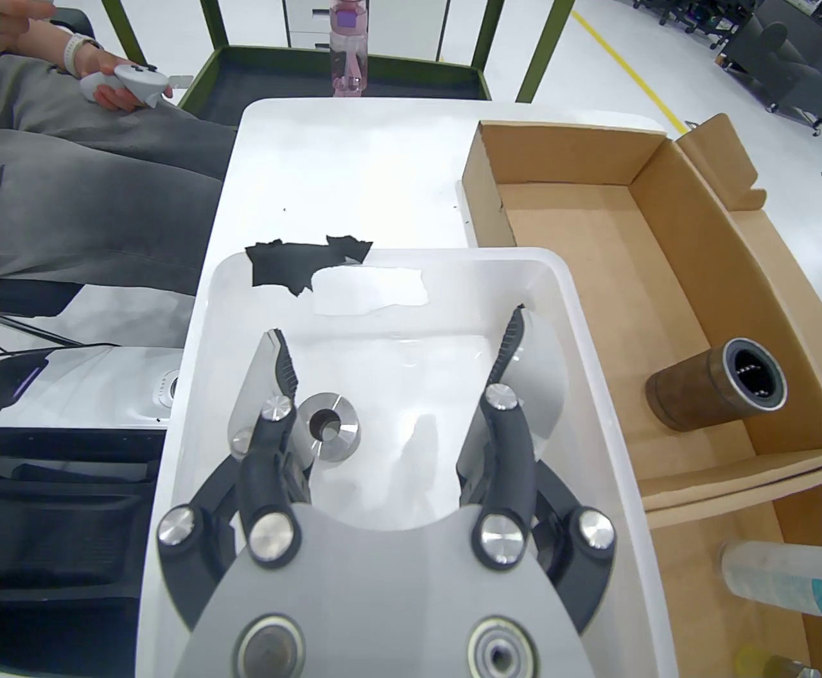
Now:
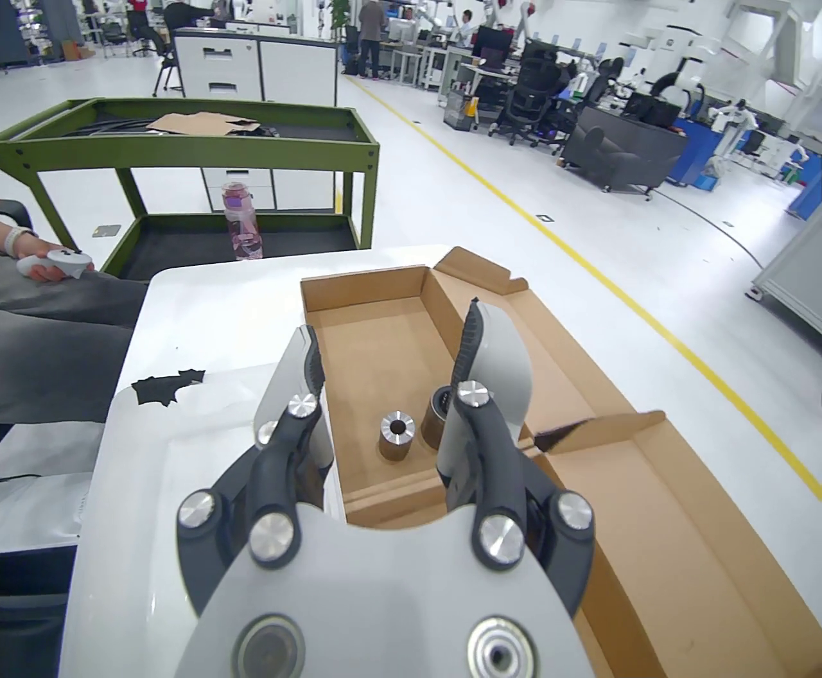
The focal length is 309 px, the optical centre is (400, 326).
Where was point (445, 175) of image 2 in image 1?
[573, 49]
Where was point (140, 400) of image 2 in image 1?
[255, 278]
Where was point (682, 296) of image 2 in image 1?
out of view
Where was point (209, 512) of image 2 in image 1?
on the gripper
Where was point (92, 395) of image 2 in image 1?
[176, 258]
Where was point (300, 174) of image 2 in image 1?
[400, 22]
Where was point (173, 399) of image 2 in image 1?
[308, 286]
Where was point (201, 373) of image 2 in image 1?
[366, 247]
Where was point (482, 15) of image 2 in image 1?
out of view
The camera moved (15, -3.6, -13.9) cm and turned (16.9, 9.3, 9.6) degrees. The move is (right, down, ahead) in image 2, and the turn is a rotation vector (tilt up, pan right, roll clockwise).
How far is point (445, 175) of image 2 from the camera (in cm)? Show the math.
Match in image 1: (573, 49)
Lens distortion: too large to triangulate
Estimated depth ~ 278.0 cm
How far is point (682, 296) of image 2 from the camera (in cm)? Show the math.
Match in image 1: out of view, so can't triangulate
Estimated depth ~ 186.0 cm
